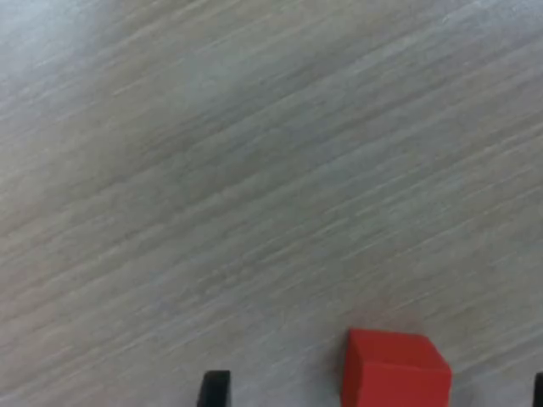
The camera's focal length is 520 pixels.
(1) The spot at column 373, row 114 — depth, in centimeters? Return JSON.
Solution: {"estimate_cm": 16.1}
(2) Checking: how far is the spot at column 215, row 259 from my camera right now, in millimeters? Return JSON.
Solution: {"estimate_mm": 167}
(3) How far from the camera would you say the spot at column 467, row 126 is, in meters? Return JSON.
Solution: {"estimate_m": 0.161}
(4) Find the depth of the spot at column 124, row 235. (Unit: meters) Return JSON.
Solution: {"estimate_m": 0.166}
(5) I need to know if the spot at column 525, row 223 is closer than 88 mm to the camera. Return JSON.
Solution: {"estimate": false}
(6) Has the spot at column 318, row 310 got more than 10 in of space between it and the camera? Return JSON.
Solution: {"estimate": false}
